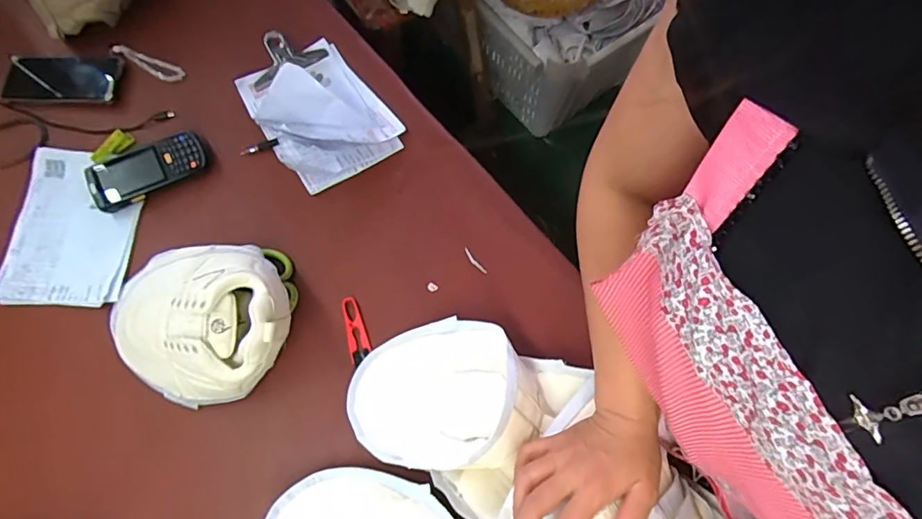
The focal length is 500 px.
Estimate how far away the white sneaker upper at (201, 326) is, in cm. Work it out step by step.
Edges: (109, 323), (291, 323)
True span ~ 21.0 cm
Span in the image = 291 - 109 = 182 px
Distance from the camera = focal length * true span / span in the image = 500 * 21.0 / 182 = 57.7 cm
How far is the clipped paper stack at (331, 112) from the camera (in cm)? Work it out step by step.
Edges: (264, 35), (377, 163)
True span ~ 23.9 cm
Span in the image = sqrt((377 - 264)**2 + (163 - 35)**2) = 171 px
Distance from the camera = focal length * true span / span in the image = 500 * 23.9 / 171 = 69.9 cm
